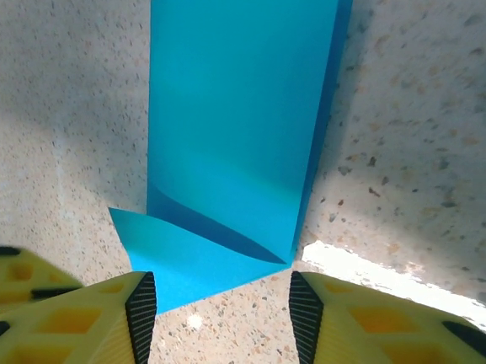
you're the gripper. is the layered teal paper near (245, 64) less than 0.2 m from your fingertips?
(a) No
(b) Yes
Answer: b
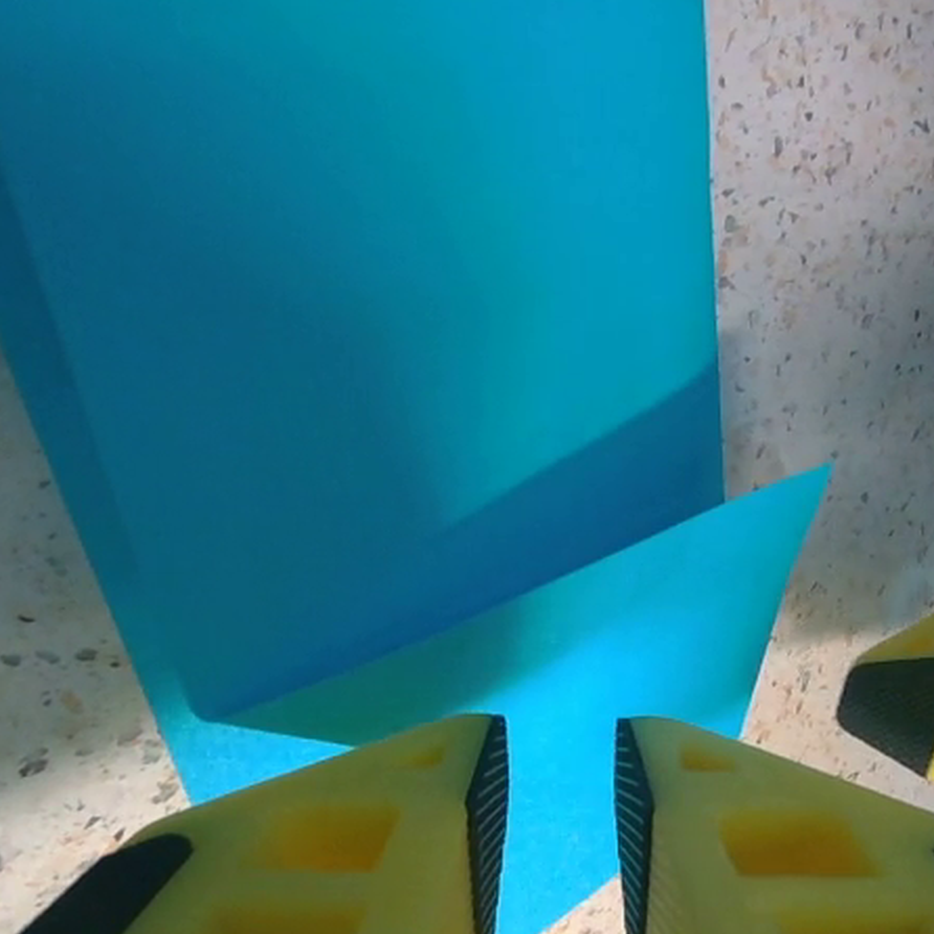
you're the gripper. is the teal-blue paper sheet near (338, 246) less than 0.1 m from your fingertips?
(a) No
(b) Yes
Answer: b
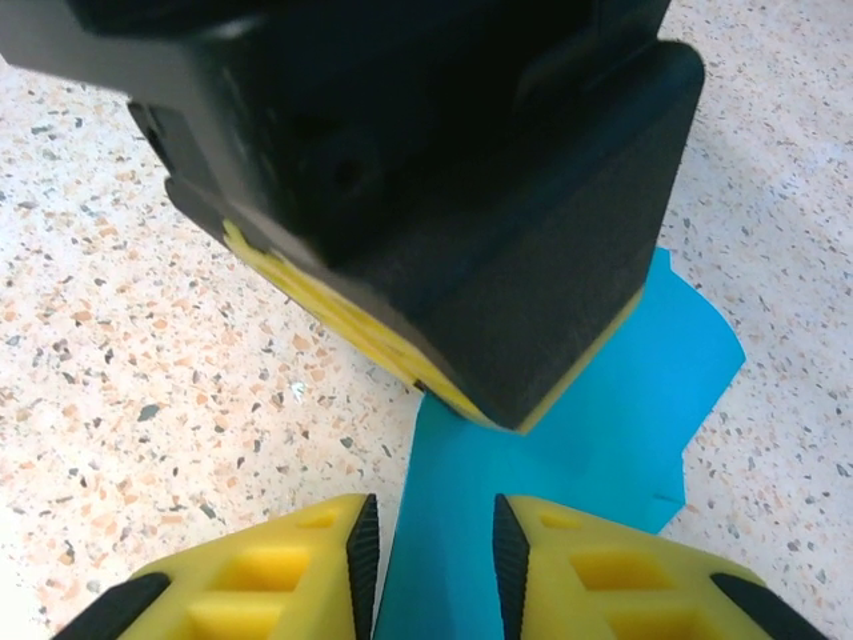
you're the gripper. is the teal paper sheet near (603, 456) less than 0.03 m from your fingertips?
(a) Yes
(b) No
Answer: b
